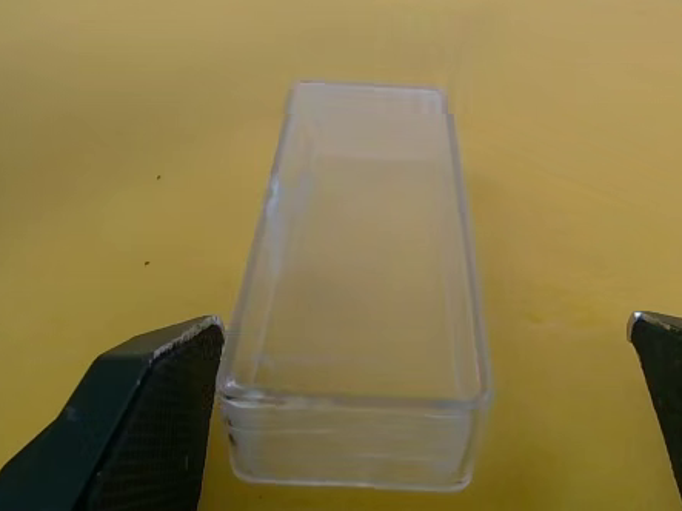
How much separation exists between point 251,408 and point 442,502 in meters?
0.03

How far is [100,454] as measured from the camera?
61mm

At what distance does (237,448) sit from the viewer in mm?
85

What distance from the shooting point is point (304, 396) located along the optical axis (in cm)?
8.1

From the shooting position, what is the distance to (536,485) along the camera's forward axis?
88 millimetres

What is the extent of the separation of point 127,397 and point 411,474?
4.2 centimetres

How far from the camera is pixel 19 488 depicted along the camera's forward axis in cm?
5.8

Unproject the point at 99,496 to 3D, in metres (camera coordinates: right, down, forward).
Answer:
(-0.024, 0.024, 0.059)

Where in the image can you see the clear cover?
(357,373)

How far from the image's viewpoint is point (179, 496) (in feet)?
0.25

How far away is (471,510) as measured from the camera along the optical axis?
8.7 centimetres

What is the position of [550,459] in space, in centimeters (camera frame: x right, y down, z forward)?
(3.2, 3.2, 9.0)

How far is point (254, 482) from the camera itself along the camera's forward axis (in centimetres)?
8.9
